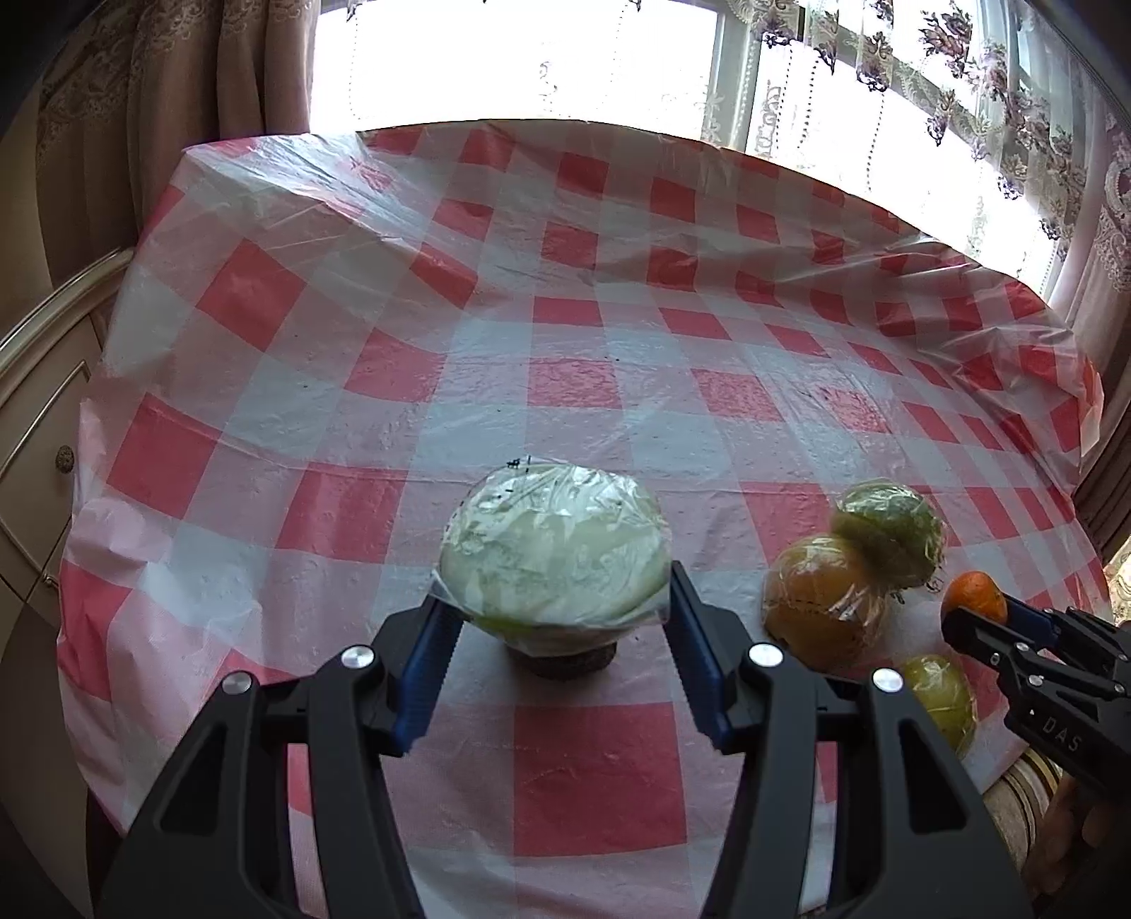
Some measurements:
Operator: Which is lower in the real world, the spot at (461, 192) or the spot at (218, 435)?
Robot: The spot at (218, 435)
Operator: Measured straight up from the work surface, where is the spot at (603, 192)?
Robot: 7.9 cm
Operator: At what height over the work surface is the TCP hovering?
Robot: 3.8 cm
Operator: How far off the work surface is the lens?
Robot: 15.4 cm
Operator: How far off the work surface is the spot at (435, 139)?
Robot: 14.0 cm
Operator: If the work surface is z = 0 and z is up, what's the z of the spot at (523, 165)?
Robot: 10.5 cm
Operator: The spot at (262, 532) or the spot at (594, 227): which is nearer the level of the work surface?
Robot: The spot at (262, 532)
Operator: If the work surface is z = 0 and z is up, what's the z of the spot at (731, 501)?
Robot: 0.0 cm
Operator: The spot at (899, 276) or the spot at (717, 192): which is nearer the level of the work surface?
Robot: The spot at (899, 276)
